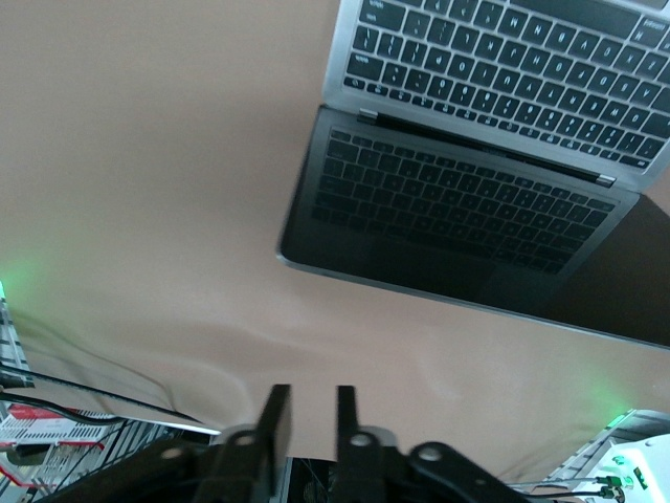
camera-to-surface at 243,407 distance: 579 millimeters
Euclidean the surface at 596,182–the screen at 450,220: 208 millimeters
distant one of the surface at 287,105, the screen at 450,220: the surface at 287,105
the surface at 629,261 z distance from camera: 257 millimeters
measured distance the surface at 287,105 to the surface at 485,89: 159 millimeters
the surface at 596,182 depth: 356 millimeters
